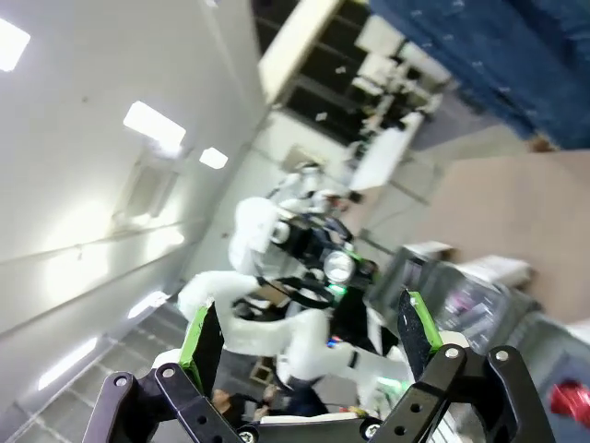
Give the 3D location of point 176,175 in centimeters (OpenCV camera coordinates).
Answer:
(-133.4, -59.9, 360.4)

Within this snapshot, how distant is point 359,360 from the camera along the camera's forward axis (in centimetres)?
103.2

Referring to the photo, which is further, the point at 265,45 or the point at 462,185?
the point at 265,45

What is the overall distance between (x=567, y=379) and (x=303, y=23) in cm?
649.8

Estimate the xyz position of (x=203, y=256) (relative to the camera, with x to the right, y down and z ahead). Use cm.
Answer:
(-164.3, 48.0, 587.0)

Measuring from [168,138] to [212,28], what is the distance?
111.9cm

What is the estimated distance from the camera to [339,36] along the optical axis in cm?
565.9

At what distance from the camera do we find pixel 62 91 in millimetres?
1400

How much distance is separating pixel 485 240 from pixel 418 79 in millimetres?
4469

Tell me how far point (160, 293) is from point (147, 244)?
1708 mm

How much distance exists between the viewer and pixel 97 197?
229.0 cm

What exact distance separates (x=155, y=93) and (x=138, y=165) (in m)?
0.658

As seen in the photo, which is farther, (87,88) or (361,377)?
(87,88)

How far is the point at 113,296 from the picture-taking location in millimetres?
3324

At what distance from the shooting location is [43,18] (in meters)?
0.982

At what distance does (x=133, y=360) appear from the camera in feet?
11.445

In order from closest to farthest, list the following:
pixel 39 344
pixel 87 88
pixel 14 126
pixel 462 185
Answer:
1. pixel 462 185
2. pixel 14 126
3. pixel 87 88
4. pixel 39 344

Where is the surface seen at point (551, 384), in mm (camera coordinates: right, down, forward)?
(382, 231, 357)

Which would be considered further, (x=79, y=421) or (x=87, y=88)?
(x=79, y=421)

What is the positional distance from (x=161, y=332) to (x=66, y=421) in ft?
6.962

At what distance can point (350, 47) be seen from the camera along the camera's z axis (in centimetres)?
568.9

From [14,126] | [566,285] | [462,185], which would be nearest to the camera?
[566,285]

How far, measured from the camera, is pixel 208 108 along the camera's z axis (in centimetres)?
351.0
